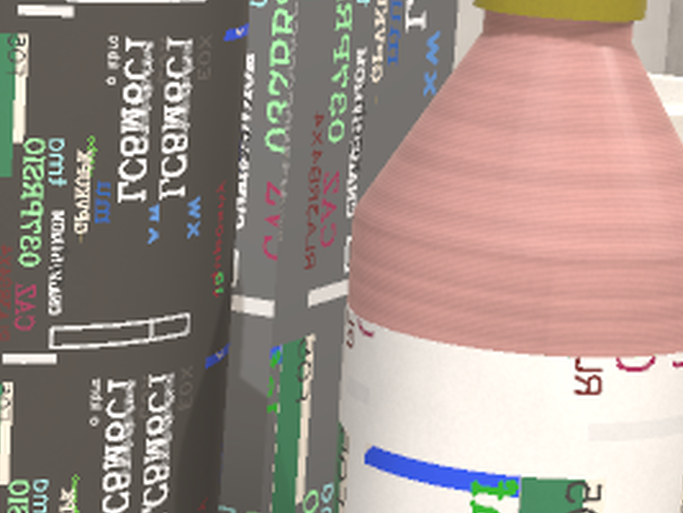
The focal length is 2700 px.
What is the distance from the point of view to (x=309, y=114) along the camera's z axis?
624mm

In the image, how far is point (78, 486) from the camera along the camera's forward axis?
43.7cm

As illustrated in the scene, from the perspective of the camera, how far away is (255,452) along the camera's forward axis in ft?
2.066

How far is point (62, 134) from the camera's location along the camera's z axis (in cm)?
42.4

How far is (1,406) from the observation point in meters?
0.430

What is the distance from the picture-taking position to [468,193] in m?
0.449

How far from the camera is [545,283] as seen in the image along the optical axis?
0.443 meters

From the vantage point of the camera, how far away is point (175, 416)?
0.449m
